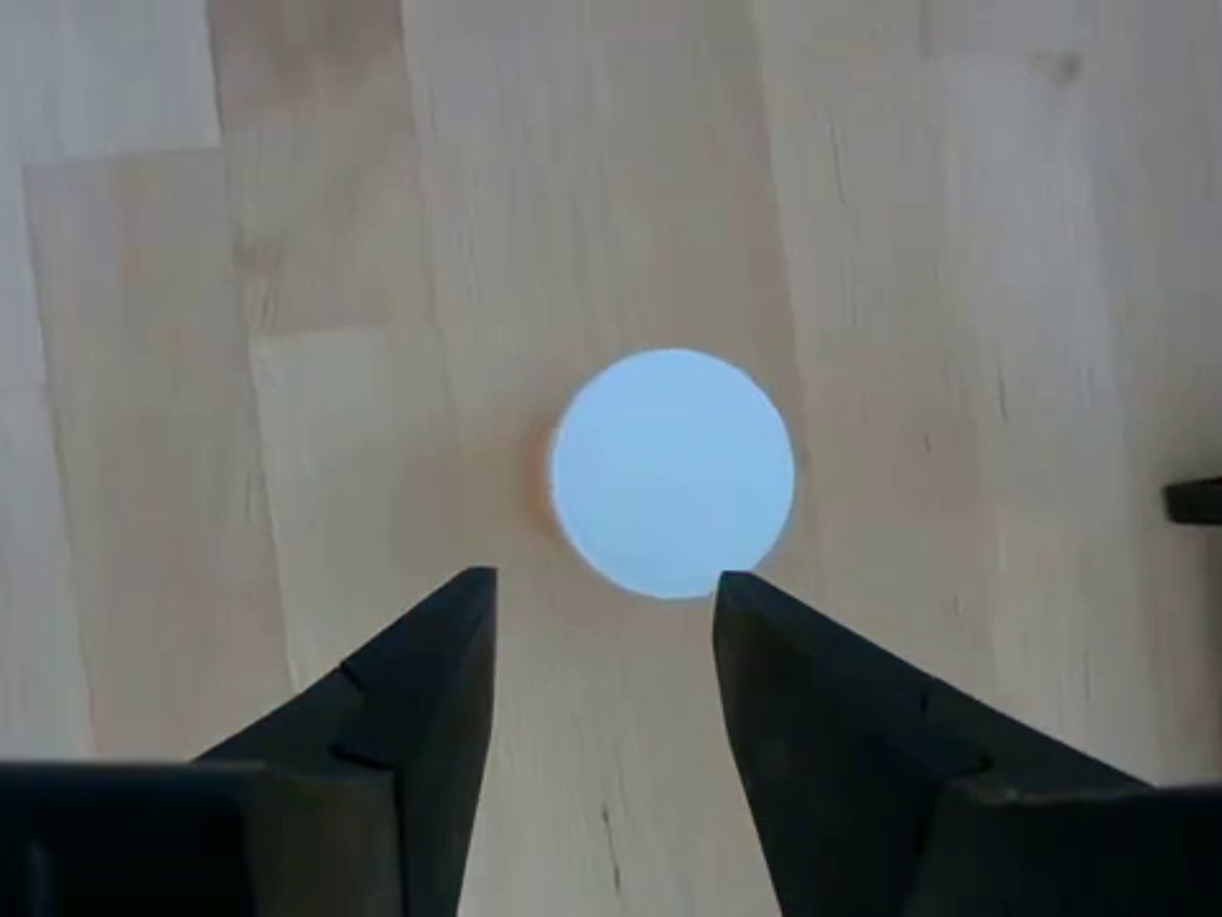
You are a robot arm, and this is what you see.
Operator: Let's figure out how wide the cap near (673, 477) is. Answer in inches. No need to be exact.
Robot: That'd be about 2 in.
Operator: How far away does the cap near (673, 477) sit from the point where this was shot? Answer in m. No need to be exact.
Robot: It's about 0.15 m away.
